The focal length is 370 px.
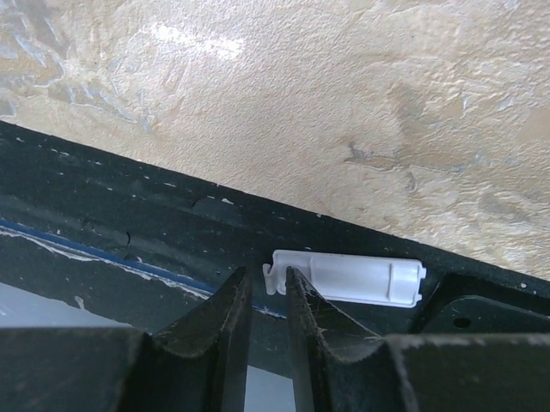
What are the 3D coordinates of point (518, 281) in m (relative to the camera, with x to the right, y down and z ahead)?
(0.086, 0.027, 0.130)

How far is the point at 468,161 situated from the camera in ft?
0.348

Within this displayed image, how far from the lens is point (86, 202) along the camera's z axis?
0.155 m

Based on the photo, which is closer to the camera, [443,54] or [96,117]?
[443,54]

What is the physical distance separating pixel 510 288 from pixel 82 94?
16.3 centimetres

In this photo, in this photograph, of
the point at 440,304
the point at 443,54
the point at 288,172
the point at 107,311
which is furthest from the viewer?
the point at 107,311

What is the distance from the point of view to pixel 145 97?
117 millimetres

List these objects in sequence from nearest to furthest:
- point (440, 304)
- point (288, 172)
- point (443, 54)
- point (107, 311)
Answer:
point (443, 54), point (288, 172), point (440, 304), point (107, 311)

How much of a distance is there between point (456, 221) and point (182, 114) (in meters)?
0.093

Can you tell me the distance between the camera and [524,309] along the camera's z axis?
134 millimetres

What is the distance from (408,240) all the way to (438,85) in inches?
2.17

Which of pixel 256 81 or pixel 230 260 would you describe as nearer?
pixel 256 81

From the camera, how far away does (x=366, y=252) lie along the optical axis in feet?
0.455

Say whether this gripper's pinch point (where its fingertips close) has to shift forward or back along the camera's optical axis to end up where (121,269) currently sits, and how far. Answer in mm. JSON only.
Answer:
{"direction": "forward", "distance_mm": 25}

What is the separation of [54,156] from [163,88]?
0.062m

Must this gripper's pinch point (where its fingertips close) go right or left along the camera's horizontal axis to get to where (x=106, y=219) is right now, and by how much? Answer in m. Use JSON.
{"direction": "left", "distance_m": 0.069}

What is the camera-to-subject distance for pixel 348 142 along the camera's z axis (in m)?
0.111

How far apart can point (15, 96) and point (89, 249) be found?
7.3 centimetres

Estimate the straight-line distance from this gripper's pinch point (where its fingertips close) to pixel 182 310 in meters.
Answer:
0.058

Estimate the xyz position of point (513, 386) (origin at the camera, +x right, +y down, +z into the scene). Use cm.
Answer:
(2.0, 1.5, 3.1)

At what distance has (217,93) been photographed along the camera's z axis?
11.1 cm

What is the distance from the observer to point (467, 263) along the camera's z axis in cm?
13.0

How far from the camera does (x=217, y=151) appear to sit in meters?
0.123

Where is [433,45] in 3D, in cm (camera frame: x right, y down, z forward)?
(3.8, -3.9, 9.1)

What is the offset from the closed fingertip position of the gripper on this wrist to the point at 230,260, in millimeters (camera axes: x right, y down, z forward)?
(-16, -5, 8)

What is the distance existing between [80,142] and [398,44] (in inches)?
4.33
